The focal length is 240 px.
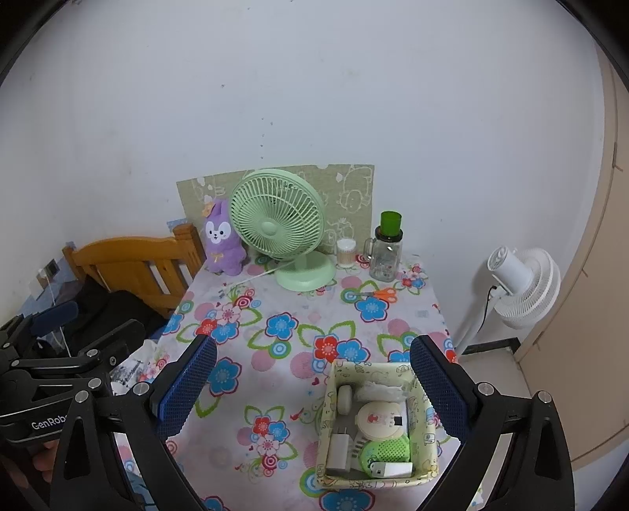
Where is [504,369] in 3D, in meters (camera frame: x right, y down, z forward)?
(1.145, 0.599, 1.013)

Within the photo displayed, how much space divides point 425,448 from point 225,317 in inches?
20.84

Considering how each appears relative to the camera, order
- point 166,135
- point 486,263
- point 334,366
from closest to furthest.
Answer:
point 334,366
point 166,135
point 486,263

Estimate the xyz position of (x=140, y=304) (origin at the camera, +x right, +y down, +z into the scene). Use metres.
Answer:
(-0.799, 0.166, 0.912)

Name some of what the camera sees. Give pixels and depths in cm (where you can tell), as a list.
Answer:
- glass jar (385, 258)
- patterned storage box (332, 393): 32.1 cm
- orange-handled scissors (379, 294): 61.5 cm

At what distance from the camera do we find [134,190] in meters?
0.660

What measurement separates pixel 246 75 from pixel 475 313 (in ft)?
4.109

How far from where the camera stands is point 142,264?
0.819 metres

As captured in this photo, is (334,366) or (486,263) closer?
(334,366)

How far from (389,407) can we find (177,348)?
0.489 metres

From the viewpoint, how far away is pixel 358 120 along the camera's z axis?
52.8 cm

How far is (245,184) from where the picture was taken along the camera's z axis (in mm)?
458

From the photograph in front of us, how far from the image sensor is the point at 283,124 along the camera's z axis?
547mm

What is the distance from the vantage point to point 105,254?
774 millimetres

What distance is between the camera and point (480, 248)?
0.723 meters

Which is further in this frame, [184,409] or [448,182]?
[448,182]

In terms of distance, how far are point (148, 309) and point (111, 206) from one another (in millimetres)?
503

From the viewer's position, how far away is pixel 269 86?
480 mm
